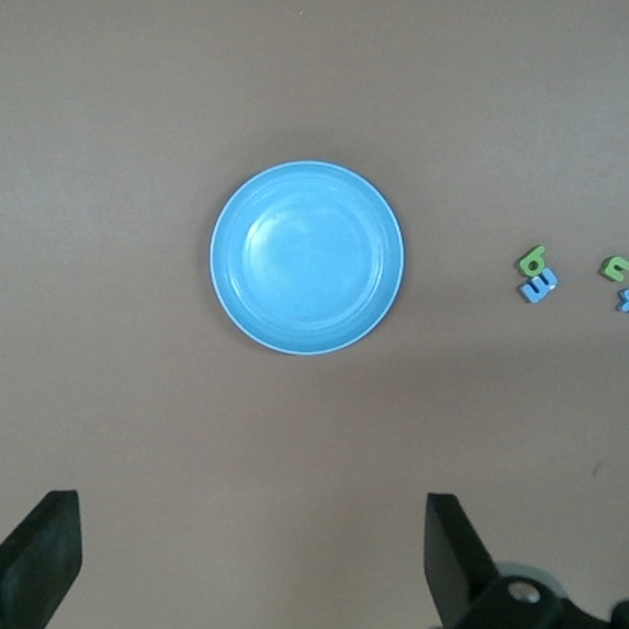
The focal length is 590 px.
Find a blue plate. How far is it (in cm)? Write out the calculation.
Location: (306, 247)
Endpoints: (306, 161), (306, 354)
Size in pixels = 354 - 161 = 193 px
Real size ≈ 20.0 cm
Depth = focal length × real size / size in pixels = 590 × 20.0 / 193 = 61.1 cm
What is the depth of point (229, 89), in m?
0.61
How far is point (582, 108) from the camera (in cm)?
62.3
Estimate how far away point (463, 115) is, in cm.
62.0
